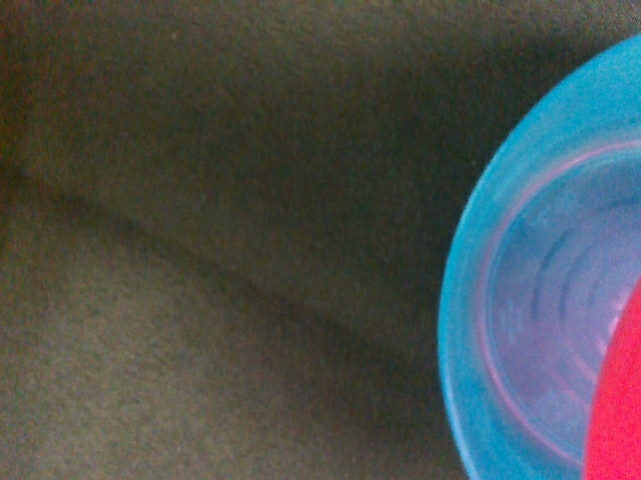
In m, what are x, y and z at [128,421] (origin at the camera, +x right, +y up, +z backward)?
(-0.050, -0.047, -0.158)

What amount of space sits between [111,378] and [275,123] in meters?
0.08

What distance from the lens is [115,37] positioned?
15.9 cm

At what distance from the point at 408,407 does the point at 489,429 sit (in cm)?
2.1

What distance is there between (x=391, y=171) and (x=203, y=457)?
0.09m

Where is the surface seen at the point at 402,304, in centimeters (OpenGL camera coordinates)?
(2.1, -1.6, -15.6)

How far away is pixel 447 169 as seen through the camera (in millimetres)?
156

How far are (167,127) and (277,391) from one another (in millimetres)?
74

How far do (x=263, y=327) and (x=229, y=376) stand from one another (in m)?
0.01

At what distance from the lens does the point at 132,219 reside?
15.8 cm

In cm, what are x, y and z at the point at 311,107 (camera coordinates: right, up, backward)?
(-0.2, 3.5, -15.7)

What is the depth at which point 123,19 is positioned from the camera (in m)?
0.16

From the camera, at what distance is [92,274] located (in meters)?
0.16

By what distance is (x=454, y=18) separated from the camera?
15.6 centimetres

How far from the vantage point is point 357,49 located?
0.16m

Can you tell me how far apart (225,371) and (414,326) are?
50 mm

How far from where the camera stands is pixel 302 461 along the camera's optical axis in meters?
0.16

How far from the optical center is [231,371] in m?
0.16
